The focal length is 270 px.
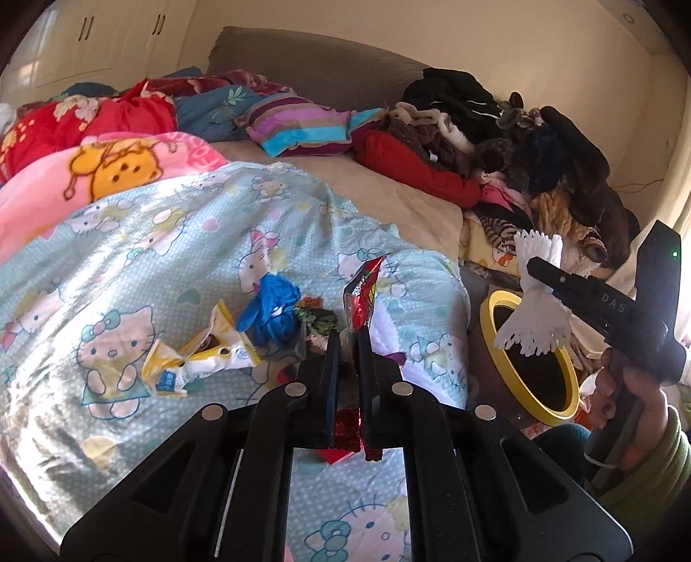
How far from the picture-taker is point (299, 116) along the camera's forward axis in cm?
69.9

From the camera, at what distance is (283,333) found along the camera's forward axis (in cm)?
24.3

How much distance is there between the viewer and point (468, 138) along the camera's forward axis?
0.93m

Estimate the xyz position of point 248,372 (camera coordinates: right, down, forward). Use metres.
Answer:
(-0.090, 0.089, 0.224)

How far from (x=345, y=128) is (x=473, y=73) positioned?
3.930ft

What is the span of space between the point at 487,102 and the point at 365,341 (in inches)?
51.50

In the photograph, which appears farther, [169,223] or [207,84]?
[207,84]

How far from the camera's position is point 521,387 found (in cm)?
26.7

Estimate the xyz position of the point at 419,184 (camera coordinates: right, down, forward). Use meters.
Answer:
(0.269, -0.328, 0.893)

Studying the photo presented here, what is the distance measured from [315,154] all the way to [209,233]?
58.2 centimetres

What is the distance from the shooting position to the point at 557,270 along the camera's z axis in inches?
6.92

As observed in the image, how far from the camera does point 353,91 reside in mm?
1326

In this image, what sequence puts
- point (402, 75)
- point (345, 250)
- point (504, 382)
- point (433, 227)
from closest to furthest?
point (504, 382) → point (345, 250) → point (433, 227) → point (402, 75)

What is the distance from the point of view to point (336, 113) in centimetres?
87.0

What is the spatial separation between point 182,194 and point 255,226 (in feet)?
0.54

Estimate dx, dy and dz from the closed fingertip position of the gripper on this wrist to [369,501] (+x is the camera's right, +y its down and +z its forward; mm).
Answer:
(20, 152, 29)

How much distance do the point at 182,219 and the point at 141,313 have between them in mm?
176

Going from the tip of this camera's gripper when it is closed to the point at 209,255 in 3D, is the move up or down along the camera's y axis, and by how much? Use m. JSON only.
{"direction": "up", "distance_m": 0.060}

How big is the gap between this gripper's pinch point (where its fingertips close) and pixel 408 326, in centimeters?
22.2

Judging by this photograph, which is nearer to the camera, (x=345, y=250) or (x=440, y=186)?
(x=345, y=250)

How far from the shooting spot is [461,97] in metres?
0.95

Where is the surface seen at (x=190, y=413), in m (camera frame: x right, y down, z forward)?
(-0.131, 0.116, 0.175)

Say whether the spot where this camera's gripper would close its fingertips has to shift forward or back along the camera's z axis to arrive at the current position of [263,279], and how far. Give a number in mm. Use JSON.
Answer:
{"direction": "forward", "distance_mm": 108}

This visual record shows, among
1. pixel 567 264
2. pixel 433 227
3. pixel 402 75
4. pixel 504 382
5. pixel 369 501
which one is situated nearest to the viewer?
pixel 369 501

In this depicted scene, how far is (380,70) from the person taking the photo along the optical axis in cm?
124.3

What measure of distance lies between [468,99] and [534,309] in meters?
1.21

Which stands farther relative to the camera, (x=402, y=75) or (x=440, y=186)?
(x=402, y=75)
